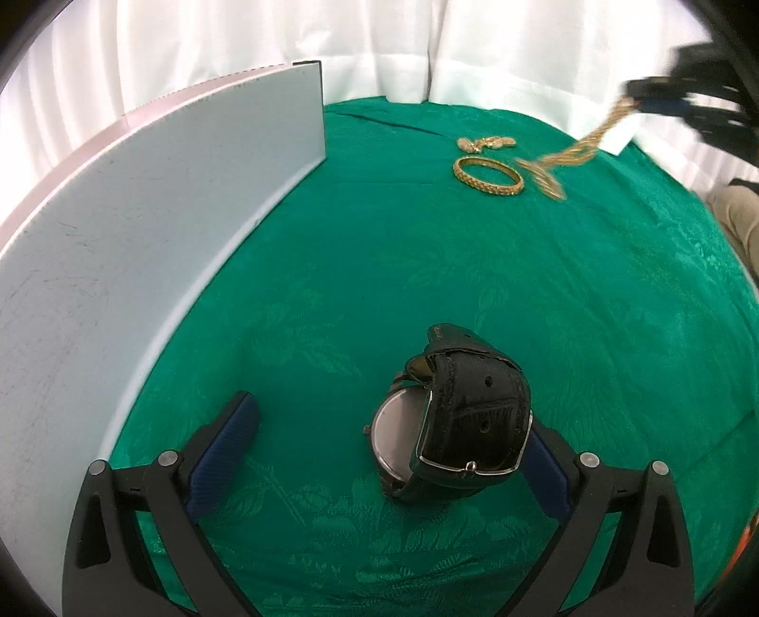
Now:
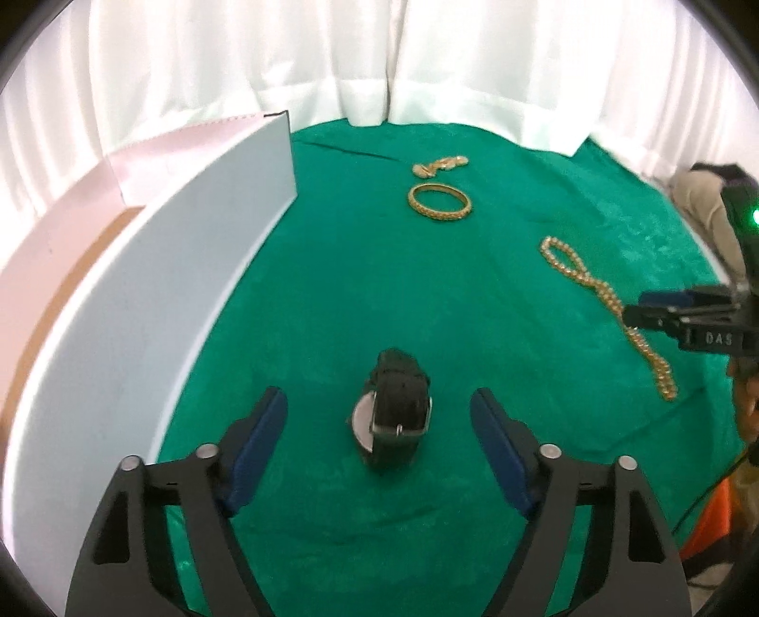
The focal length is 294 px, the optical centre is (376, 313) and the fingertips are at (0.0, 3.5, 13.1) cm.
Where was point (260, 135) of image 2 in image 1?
[285, 80]
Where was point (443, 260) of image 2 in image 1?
[495, 237]
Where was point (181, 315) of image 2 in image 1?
[159, 270]
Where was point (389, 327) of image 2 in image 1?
[431, 307]
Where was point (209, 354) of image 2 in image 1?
[193, 323]
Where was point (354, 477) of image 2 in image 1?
[367, 512]
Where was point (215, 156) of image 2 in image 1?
[227, 86]
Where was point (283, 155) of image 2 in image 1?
[310, 109]
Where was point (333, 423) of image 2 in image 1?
[344, 431]
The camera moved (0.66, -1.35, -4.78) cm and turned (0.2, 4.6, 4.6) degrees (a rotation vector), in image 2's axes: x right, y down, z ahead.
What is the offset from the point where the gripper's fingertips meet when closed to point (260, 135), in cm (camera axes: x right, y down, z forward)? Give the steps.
Same point in image 1: (285, 80)
Lens distortion: too large to triangulate
Estimated depth ≈ 18.6 cm
Right of the camera ≈ -9.1 cm
Down from the camera ≈ -14.0 cm
Offset = (right, down, depth) - fingertips = (-9.1, -14.0, 18.6) - (0.0, 3.5, 13.1) = (-9.1, -17.5, 5.5) cm
Is that point where the fingertips would close? no
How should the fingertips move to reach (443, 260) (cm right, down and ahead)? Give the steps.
Same point in image 1: (495, 237)
Lens distortion: too large to triangulate
Estimated depth ≈ 22.9 cm
Right of the camera ≈ 5.4 cm
Down from the camera ≈ -4.2 cm
Offset = (right, down, depth) - fingertips = (5.4, -4.2, 22.9) - (0.0, 3.5, 13.1) = (5.4, -7.7, 9.8) cm
Is that point where the fingertips would close? no
